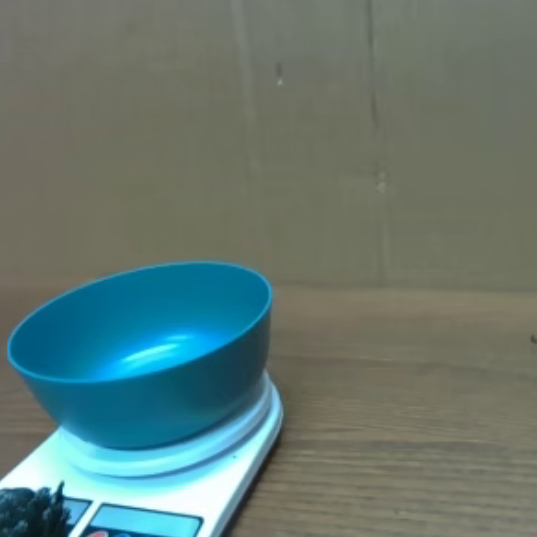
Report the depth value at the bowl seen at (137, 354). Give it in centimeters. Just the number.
45.4
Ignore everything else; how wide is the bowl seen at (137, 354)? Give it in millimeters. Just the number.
137
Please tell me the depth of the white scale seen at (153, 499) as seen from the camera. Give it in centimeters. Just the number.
34.4
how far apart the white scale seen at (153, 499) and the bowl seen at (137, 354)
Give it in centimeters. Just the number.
14.2
